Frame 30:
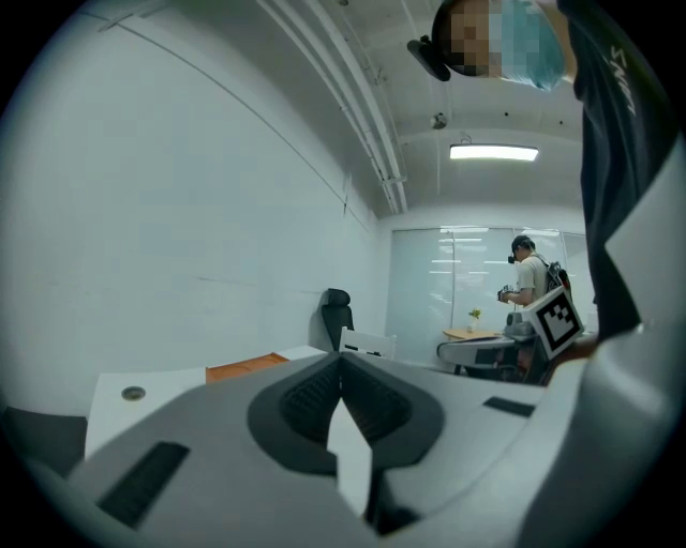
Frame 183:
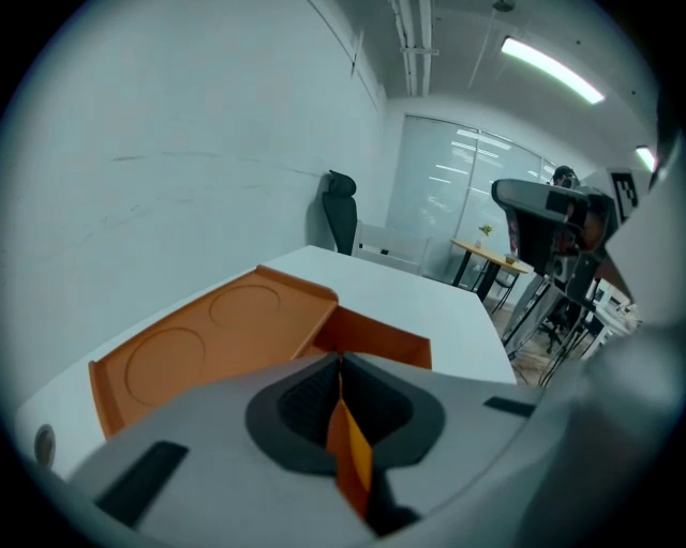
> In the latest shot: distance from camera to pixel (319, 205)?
3.3 feet
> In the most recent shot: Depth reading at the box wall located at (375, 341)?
0.6 feet
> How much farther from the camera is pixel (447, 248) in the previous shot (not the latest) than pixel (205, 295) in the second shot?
7.4 feet
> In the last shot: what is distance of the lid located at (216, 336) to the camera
0.4 feet
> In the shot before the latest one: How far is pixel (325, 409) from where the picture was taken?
0.3 feet
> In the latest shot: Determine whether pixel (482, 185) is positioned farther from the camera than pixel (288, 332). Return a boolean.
True
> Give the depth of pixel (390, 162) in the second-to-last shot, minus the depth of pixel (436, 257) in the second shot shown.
-1.9 feet
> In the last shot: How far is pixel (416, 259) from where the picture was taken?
2.3 feet
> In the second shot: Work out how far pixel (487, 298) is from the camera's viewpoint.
6.9 feet
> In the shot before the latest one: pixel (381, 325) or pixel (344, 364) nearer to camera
Pixel (344, 364)
